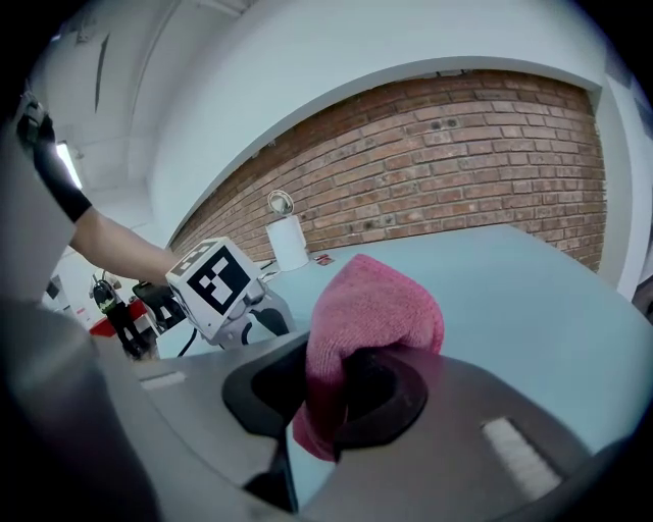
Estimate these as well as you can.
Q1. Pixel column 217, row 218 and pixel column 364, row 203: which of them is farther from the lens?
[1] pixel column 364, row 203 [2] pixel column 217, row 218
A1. 2

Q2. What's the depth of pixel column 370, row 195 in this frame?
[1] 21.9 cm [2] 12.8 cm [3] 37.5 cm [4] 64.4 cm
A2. 4

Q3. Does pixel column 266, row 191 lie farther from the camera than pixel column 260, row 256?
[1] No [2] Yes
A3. 1

